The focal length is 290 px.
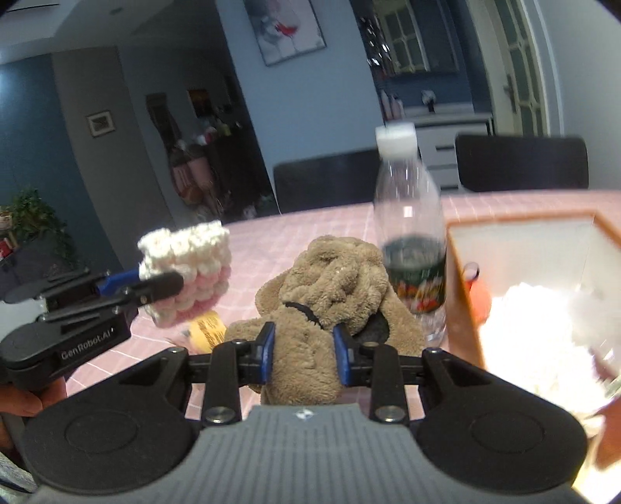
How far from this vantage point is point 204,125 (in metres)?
3.154

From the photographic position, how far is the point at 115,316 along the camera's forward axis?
0.426ft

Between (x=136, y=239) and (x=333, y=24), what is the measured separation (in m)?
2.325

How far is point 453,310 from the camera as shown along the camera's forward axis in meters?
0.244

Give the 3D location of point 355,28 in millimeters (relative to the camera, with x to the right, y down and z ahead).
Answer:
(311, -1492, 1398)

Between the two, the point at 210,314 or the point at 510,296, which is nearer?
the point at 510,296

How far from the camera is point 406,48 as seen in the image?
6.045ft

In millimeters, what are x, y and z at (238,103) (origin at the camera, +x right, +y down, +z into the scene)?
(-992, -2300, 3719)

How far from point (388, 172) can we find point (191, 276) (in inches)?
6.64

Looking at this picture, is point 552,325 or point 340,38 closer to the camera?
point 552,325

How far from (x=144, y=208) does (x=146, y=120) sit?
0.919 meters

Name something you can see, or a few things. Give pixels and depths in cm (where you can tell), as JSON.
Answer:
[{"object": "orange box", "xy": [461, 310]}, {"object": "clear plastic bottle", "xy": [409, 216]}, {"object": "white soft mass", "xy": [535, 333]}, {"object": "brown plush toy", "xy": [330, 279], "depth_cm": 15.0}]

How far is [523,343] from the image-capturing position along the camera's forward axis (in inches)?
9.27

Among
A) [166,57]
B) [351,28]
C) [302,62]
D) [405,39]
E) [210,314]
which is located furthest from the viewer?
[166,57]

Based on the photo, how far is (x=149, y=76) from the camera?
7.454ft

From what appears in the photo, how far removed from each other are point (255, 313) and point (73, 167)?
2.283 metres

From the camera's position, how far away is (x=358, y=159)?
28.51 inches

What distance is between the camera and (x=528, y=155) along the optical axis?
56.2cm
